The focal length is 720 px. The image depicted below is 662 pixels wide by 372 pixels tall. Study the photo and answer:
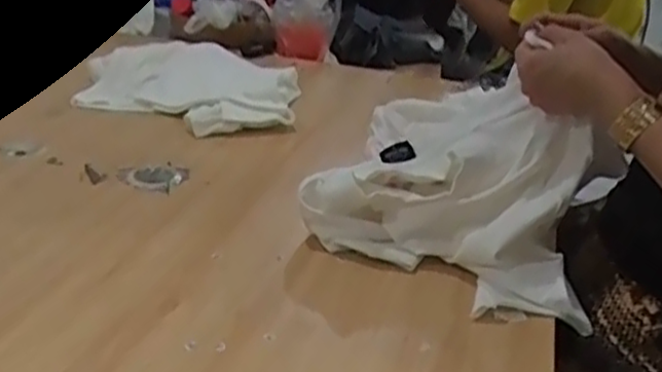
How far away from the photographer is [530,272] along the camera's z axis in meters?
0.72

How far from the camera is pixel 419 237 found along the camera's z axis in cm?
75.0

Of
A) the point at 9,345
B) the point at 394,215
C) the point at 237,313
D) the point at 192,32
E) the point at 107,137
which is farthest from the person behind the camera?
the point at 192,32

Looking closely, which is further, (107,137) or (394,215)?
(107,137)

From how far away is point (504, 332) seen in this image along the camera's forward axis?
0.67 meters

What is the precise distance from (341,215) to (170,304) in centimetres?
20.0

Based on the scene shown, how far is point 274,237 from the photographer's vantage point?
2.587ft

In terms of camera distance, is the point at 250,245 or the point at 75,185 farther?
the point at 75,185

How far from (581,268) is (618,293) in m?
0.08

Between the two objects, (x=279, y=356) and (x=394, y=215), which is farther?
(x=394, y=215)

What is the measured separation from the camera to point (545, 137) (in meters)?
0.73

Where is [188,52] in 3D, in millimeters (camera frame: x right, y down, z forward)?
(-257, -240, 1292)

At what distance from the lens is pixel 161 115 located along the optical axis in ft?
3.55

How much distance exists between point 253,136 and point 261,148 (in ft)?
0.13

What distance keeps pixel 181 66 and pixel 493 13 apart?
2.096 feet

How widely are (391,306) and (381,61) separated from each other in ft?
3.10

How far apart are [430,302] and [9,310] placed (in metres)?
0.39

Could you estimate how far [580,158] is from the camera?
2.356 ft

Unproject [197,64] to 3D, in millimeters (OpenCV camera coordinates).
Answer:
(-232, -213, 1251)

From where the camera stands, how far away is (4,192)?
2.748 feet

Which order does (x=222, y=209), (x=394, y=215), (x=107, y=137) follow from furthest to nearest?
(x=107, y=137), (x=222, y=209), (x=394, y=215)

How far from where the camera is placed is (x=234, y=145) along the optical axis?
1.01 m

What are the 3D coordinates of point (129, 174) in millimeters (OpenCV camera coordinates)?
(-254, -15, 901)
